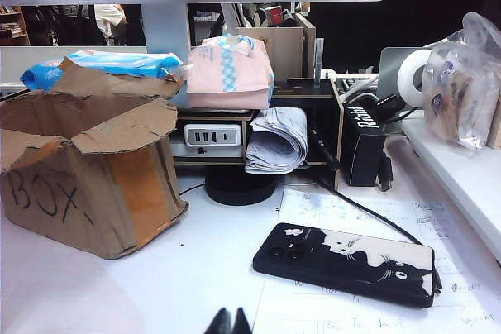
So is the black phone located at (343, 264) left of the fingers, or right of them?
Right, as far as I can tell.
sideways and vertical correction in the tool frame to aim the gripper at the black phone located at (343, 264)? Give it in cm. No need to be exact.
To line the gripper up with the black phone located at (343, 264) in its own frame, it should move 8 cm to the right and 19 cm down.
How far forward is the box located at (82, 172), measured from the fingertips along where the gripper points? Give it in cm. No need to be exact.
Something like 23 cm.
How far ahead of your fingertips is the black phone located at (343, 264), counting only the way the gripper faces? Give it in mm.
197 mm forward.
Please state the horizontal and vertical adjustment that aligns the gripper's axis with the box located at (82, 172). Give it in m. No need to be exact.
To center the box located at (82, 172) on the tool axis, the gripper moves 0.17 m to the left and 0.10 m down.
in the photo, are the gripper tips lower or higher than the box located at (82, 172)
In the photo, the gripper tips appear lower than the box located at (82, 172).
